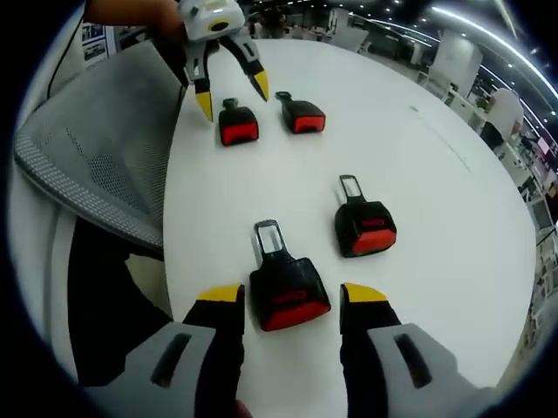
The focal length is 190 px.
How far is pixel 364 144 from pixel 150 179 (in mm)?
319

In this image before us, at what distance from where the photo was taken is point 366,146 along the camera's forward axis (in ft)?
0.865

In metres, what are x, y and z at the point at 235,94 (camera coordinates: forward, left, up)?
(0.327, 0.100, 0.242)

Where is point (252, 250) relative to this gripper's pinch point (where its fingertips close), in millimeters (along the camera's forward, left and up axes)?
(32, 31, 25)

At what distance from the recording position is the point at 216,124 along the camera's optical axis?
0.263 m

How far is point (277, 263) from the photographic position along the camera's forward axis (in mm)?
132

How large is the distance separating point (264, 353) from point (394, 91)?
2.419 feet

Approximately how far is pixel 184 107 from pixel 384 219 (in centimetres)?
39.4

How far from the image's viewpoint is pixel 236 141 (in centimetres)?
22.4

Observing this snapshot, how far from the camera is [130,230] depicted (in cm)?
12.9

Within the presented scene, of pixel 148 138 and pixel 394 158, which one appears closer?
pixel 148 138

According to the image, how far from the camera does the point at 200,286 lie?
0.134 meters

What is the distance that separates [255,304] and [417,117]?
0.585 meters

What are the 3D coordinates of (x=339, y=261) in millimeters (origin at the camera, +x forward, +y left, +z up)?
(158, -51, -48)

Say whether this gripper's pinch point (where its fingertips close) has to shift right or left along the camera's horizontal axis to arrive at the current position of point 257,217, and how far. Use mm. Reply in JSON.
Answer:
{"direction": "left", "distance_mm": 29}

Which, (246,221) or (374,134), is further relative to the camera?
(374,134)

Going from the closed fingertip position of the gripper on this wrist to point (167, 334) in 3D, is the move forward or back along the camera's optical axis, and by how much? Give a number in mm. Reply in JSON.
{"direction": "back", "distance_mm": 79}

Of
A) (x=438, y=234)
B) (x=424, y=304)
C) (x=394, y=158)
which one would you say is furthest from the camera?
(x=394, y=158)

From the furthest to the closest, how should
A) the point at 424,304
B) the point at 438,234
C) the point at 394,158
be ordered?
the point at 394,158 → the point at 438,234 → the point at 424,304

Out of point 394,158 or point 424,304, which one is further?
point 394,158

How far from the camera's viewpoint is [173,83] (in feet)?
1.003

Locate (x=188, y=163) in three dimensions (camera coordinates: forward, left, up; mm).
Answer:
(211, 122, 59)

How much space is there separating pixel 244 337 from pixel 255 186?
0.149 metres

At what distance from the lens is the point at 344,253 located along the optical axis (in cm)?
15.5

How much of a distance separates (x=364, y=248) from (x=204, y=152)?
0.728 feet

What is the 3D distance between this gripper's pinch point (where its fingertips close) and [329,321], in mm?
45

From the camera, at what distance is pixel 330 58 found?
563 millimetres
